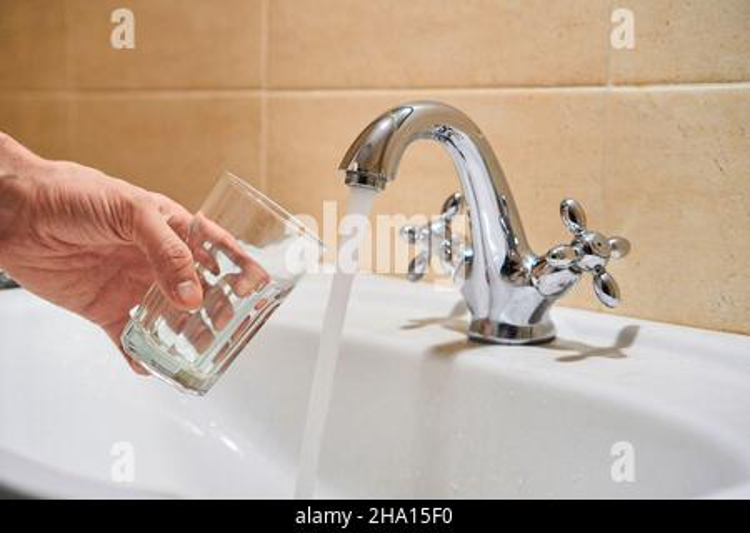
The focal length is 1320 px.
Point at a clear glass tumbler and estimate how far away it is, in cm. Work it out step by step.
Position in the image: (230, 287)
Edges: (160, 377), (279, 207)
Apparent span = √((279 − 160)² + (377 − 207)²) = 208 px
True span ≈ 9.8 cm
Depth = focal length × true span / apparent span = 1320 × 9.8 / 208 = 62.2 cm
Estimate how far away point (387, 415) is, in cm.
73.7
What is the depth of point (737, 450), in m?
0.581
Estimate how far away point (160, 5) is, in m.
1.013
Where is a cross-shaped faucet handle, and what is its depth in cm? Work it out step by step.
Position in the image: (589, 252)
Edges: (560, 202), (619, 302)
Apparent span = √((619 − 560)² + (302 − 202)²) = 116 px
True span ≈ 6.1 cm
Depth = focal length × true span / apparent span = 1320 × 6.1 / 116 = 69.4 cm
